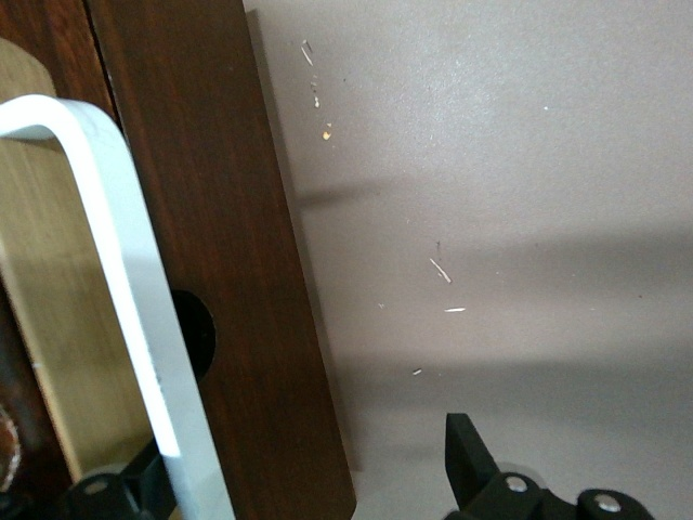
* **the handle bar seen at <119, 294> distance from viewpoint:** 109 mm
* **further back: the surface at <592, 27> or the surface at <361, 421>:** The surface at <361, 421>
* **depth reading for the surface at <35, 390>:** 113 mm
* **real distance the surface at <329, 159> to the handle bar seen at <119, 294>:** 159 mm
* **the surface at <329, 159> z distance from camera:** 244 mm
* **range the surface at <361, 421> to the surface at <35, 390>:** 204 mm
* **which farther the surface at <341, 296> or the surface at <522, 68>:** The surface at <341, 296>
